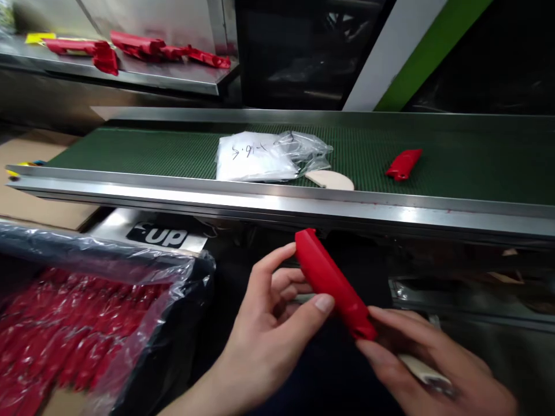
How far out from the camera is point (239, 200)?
1.052 ft

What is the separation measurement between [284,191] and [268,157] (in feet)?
0.333

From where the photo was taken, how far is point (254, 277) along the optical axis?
0.157 meters

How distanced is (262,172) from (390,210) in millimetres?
236

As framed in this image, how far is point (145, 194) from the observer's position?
1.152ft

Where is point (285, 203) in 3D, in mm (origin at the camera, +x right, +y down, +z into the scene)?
(13, -10, 319)

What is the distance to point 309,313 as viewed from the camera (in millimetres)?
135

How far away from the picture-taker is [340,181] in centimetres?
33.3

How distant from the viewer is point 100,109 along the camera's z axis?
51.8cm

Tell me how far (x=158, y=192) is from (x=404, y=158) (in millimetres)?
481

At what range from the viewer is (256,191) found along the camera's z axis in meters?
0.329

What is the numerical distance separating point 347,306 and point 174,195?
1.146ft

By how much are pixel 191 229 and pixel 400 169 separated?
567 mm

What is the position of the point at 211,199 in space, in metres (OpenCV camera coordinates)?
(-0.118, -0.020, 0.326)

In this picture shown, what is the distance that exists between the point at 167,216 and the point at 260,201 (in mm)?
429

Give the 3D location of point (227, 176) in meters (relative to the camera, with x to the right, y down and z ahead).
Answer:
(-0.097, -0.079, 0.352)

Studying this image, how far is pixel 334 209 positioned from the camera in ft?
1.026

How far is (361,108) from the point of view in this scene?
0.497m
